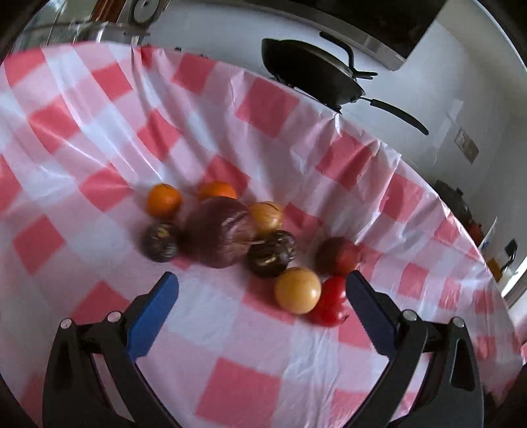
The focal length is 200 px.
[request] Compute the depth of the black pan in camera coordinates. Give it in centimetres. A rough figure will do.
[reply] 36 cm
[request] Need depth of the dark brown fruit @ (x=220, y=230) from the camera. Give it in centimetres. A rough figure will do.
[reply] 16 cm
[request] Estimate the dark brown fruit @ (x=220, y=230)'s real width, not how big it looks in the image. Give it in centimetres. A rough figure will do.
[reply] 6 cm
